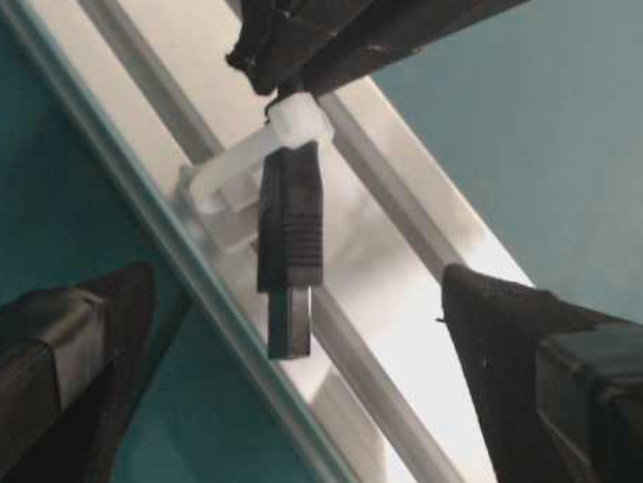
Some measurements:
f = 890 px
Tell me how far it is between the spot at pixel column 398, row 151 and the spot at pixel column 166, row 399.
(1) 3.0 inches (2) 1.8 inches (3) 5.0 inches
1
From the camera, how far is the spot at pixel column 166, row 399?
(1) 7.9 inches (2) 4.3 inches (3) 2.3 inches
1
How far is the spot at pixel column 437, row 391 from where the picture was taken?
(1) 10.3 inches (2) 7.2 inches
2
What is the distance between the spot at pixel column 437, row 391 and the spot at pixel column 142, row 454, measured point to point?
(1) 6.5 inches (2) 2.6 inches (3) 4.1 inches
2
